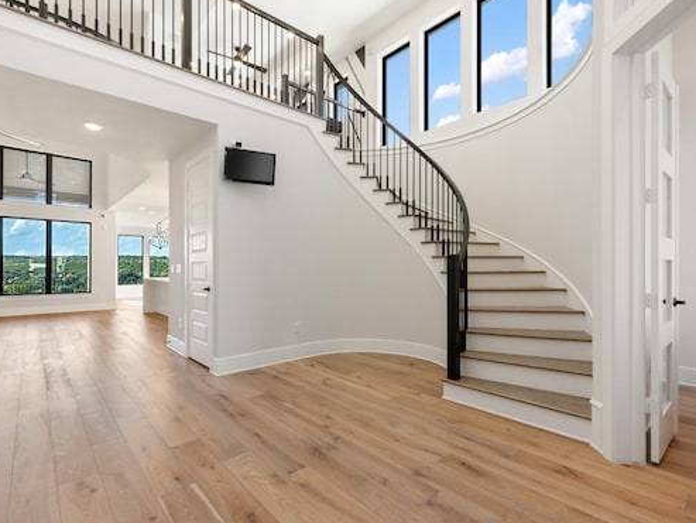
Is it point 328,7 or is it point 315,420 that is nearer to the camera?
point 315,420

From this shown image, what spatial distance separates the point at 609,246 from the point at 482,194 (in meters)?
3.25

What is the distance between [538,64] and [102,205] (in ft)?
33.0

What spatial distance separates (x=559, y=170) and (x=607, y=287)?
2548 millimetres

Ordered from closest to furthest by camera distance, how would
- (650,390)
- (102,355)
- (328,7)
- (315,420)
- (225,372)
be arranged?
(650,390) < (315,420) < (225,372) < (102,355) < (328,7)

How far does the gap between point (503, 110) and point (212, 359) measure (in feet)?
16.4

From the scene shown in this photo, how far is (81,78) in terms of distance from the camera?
302 cm

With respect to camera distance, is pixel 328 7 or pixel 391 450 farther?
pixel 328 7

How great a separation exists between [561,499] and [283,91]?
16.3 ft

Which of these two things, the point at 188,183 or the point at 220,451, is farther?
the point at 188,183

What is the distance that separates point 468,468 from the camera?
79.1 inches

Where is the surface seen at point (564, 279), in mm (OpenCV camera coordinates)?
(2430, 205, 4132)

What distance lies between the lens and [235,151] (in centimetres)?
378

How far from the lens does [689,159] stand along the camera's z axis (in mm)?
3457

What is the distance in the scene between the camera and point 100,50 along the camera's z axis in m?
3.13

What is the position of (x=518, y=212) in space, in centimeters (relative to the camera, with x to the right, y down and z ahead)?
(221, -62, 477)

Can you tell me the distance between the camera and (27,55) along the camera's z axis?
9.18 feet

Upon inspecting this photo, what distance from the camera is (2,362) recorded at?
4.16 meters

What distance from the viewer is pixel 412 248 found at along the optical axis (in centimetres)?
448

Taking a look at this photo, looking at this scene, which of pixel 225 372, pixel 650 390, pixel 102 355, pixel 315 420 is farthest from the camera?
pixel 102 355

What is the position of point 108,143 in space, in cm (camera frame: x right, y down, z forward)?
(-285, -139, 433)

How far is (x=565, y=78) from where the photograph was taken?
4063 millimetres

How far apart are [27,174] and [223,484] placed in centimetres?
1001
